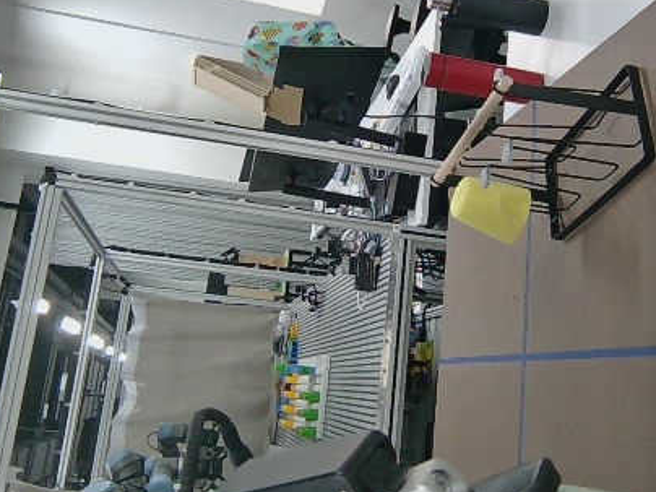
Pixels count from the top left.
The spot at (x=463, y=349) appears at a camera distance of 1336 mm.
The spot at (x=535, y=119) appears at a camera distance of 1132 mm.
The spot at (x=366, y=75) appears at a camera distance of 2275 mm.
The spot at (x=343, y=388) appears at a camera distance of 2532 mm.
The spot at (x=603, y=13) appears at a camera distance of 1168 mm.
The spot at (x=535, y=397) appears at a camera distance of 1024 mm.
